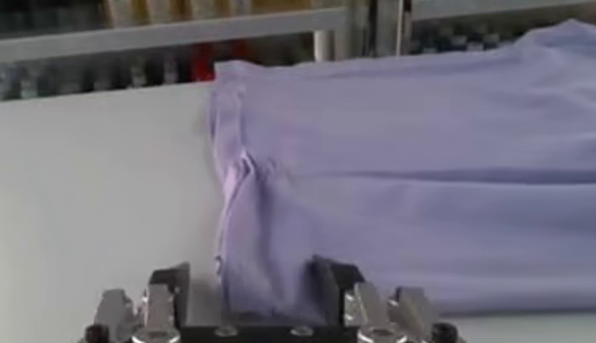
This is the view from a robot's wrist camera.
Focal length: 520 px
Would the surface at (587,288) be farther from the viewpoint than the shirt at (476,172)?
[a] Yes [b] No
b
Would the surface at (170,56) be farther from the viewpoint than the surface at (170,30)?
[a] No [b] Yes
b
Would the surface at (24,251) be farther from the viewpoint than the surface at (116,97)?
[a] No [b] Yes
a
Would the surface at (294,10) be farther from the viewpoint than the surface at (218,184)?
[a] Yes [b] No
a
If you stretched a string from the surface at (587,288) straight to the shirt at (476,172), how long would it be?
[a] 1.3 centimetres [b] 9.5 centimetres [c] 2.5 centimetres [d] 4.8 centimetres
b
